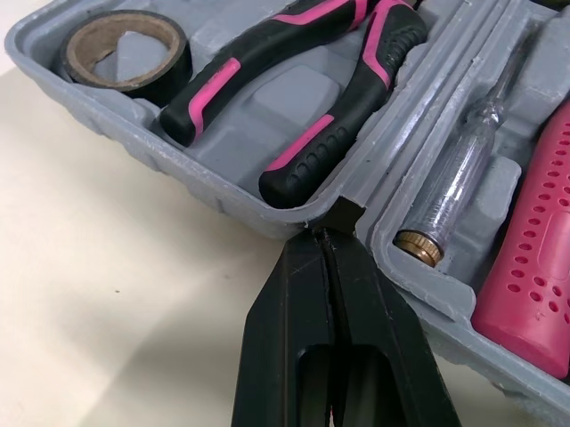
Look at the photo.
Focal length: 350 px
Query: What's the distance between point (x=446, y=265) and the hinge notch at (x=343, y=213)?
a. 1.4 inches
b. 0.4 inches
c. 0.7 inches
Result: a
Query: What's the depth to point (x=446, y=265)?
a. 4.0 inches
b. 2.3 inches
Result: a
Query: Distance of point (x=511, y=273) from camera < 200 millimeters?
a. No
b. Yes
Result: b
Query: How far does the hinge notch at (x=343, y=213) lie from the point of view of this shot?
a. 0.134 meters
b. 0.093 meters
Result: b
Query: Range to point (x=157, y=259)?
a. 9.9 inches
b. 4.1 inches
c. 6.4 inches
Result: b
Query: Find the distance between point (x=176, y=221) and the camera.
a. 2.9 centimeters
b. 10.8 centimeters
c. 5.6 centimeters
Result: b
